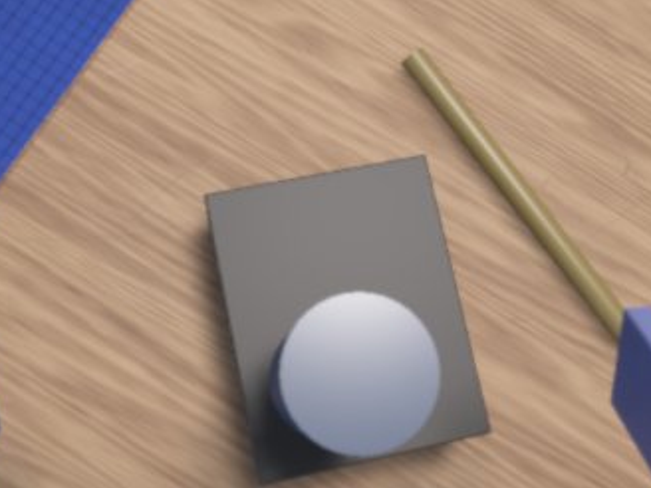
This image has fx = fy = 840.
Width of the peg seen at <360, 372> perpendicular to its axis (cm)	2.5
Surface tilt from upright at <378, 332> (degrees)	90
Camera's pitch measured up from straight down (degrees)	12
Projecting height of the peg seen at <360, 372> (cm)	4.7
